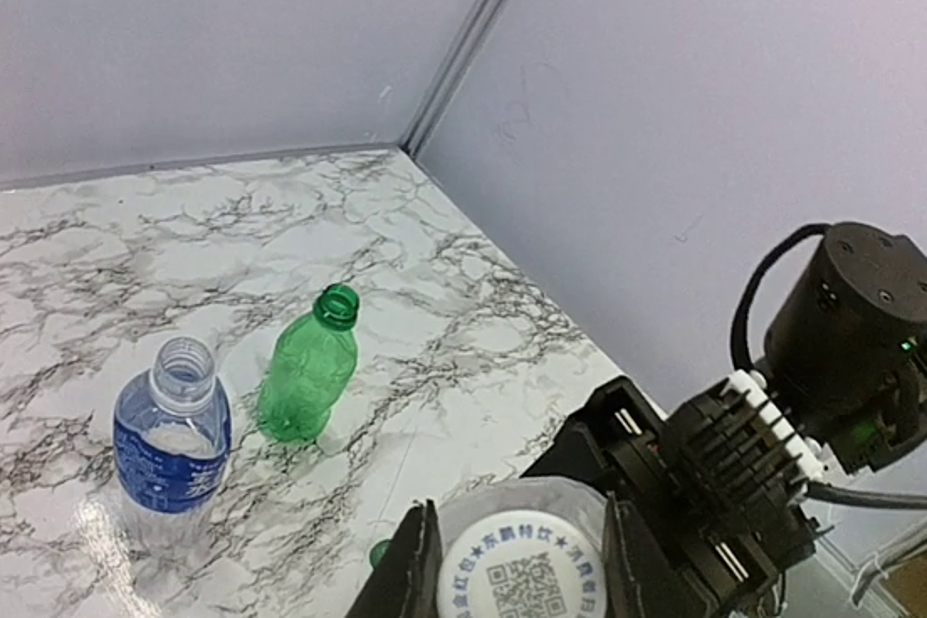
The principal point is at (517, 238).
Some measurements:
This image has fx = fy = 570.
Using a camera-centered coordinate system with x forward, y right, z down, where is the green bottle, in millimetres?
(369, -140, 82)
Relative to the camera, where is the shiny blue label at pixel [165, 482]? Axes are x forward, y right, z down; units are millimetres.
(225, -174, 121)
